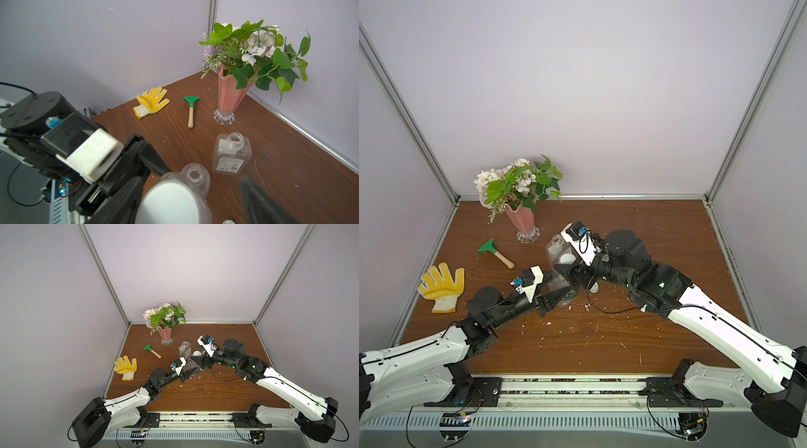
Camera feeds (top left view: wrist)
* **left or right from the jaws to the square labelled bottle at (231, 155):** right
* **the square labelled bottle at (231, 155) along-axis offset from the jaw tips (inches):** 7.2
